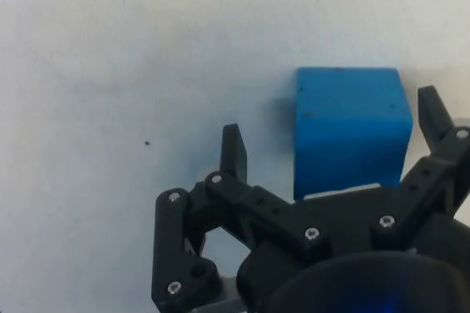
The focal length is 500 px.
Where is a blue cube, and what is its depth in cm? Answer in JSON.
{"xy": [351, 126], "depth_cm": 21.3}
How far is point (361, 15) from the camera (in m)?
0.238
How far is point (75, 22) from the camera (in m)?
0.246
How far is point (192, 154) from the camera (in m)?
0.292
